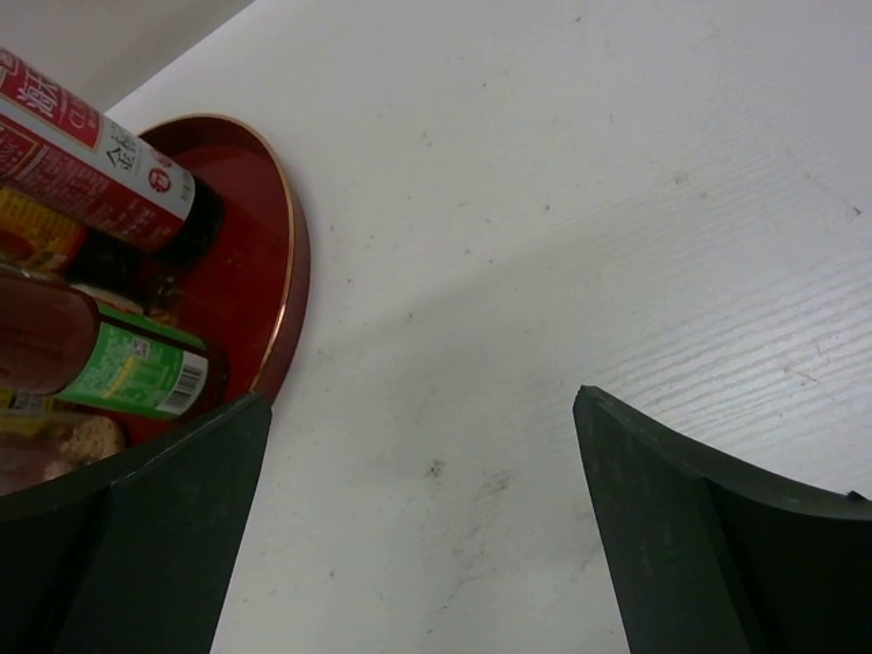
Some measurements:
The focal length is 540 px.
Input: What is the fingertip distance to the tall bottle near 76,162 in cm? Digits only.
Output: 25.5
Input: Which way must you shift to be aligned with the yellow label near 41,239: left or right?
Output: left
Input: the depth at the yellow label near 41,239 in cm? Digits only.
Output: 33.9
